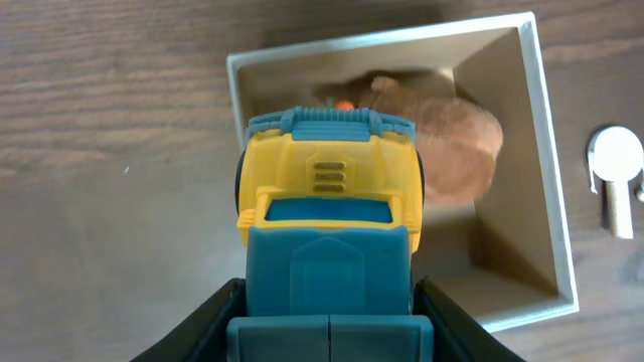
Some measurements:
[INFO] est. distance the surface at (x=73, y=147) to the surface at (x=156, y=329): 16.8 cm
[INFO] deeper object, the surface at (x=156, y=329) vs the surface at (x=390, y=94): the surface at (x=156, y=329)
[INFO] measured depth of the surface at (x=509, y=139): 21.8 cm
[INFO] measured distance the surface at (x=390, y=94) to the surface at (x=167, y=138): 18.6 cm
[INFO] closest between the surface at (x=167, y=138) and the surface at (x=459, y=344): the surface at (x=459, y=344)
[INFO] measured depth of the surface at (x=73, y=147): 26.8 cm
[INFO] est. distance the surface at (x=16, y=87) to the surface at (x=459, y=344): 35.6 cm
